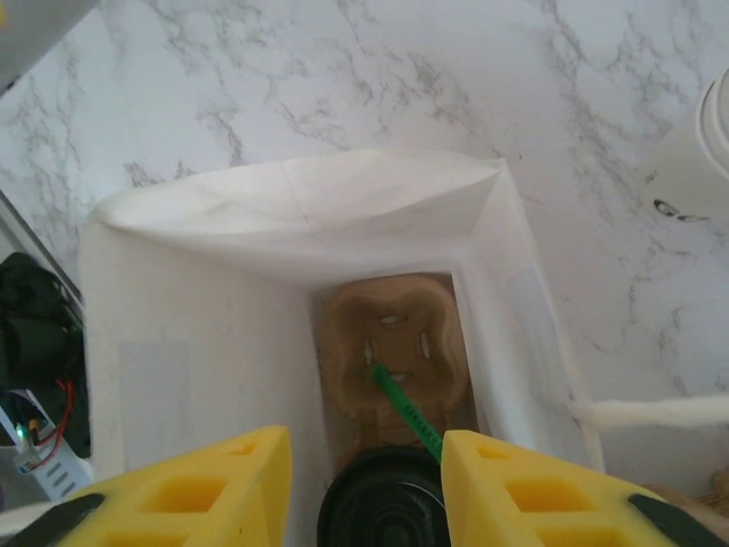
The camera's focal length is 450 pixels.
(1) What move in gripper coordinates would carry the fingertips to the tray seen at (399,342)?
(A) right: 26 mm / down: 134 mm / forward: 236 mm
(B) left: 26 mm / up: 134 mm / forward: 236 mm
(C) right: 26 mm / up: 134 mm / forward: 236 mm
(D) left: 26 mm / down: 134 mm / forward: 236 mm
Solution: (A) right: 26 mm / down: 134 mm / forward: 236 mm
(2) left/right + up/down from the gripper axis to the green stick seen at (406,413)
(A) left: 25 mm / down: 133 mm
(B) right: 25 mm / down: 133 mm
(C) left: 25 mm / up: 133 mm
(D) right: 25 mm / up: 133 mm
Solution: (B) right: 25 mm / down: 133 mm
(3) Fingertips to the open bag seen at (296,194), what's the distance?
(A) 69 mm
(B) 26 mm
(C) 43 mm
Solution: (A) 69 mm
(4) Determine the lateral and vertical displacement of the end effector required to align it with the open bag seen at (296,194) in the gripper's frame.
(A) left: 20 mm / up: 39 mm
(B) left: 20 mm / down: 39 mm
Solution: (A) left: 20 mm / up: 39 mm
